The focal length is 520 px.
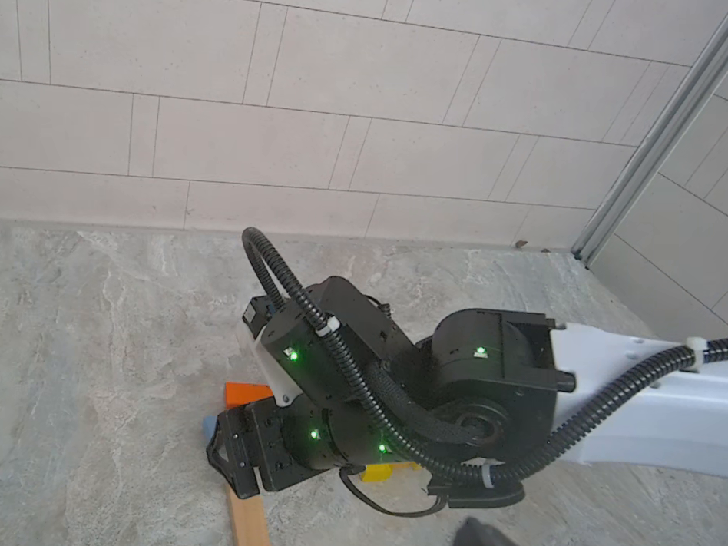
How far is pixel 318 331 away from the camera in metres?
0.311

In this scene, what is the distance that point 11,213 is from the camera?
0.637 m

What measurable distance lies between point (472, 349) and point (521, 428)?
45 mm

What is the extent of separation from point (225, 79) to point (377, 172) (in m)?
0.295

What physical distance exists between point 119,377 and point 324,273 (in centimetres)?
35.5

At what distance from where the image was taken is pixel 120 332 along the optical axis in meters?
0.550

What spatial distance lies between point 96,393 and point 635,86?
92.0 centimetres

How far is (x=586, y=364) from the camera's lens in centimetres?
32.1

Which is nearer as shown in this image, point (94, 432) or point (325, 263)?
point (94, 432)

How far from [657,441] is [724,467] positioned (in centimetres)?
3.5

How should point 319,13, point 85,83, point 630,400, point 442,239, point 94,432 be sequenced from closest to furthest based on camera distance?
point 630,400 < point 94,432 < point 85,83 < point 319,13 < point 442,239

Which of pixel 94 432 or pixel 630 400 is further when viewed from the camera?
pixel 94 432

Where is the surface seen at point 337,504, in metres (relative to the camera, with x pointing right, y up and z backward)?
(-0.030, -0.203, -0.505)

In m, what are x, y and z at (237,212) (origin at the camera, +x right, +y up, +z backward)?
(-0.202, 0.089, -0.795)

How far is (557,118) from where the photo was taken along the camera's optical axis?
0.936 metres

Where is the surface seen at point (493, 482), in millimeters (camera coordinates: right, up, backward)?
(66, -109, -325)

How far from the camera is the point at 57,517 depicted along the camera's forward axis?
388 mm

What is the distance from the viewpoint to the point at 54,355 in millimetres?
494

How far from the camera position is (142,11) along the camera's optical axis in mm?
569

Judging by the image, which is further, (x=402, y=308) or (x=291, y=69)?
(x=402, y=308)

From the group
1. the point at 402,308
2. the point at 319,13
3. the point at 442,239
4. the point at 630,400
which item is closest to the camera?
the point at 630,400

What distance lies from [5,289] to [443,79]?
664 mm

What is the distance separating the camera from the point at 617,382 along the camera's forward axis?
0.314 meters
